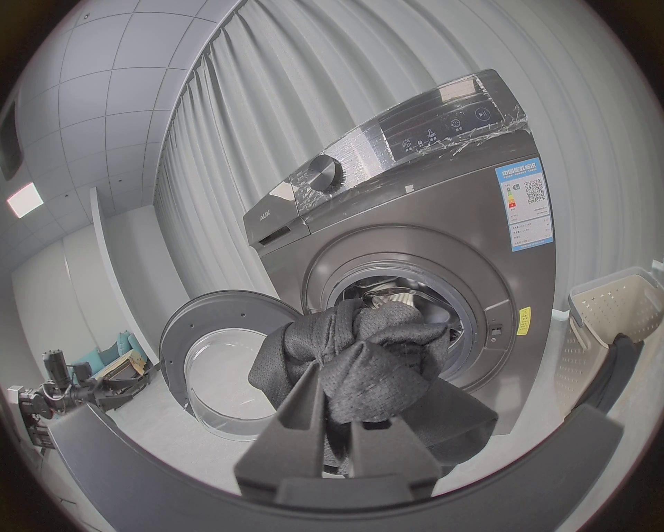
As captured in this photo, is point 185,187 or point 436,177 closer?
point 436,177

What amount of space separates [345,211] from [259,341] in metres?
0.34

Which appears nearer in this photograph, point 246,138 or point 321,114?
point 321,114

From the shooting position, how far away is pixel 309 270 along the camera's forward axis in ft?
1.29

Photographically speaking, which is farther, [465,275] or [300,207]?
[300,207]

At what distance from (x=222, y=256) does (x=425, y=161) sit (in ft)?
6.02

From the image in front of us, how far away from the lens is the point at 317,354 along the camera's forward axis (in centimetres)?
7.8

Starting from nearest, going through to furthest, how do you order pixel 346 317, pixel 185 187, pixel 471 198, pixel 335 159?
pixel 346 317, pixel 471 198, pixel 335 159, pixel 185 187

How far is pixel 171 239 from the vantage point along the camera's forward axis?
2624mm

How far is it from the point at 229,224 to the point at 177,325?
1.22 metres

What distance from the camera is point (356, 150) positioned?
0.24 metres

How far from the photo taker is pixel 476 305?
0.778 feet

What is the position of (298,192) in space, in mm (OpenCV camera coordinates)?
(-63, -135, 316)

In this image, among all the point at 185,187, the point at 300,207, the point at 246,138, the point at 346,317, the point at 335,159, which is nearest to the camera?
the point at 346,317

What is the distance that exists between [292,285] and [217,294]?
7.16 inches

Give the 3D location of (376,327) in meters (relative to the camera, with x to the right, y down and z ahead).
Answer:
(0.019, 0.026, 0.074)

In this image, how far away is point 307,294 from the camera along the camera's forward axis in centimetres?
43.6

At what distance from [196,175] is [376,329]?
2094 millimetres

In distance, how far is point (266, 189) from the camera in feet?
3.35

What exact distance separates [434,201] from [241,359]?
498mm

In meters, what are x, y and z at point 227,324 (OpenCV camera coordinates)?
(-0.239, 0.134, 0.363)

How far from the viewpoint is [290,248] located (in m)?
0.39

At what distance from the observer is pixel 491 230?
184 mm
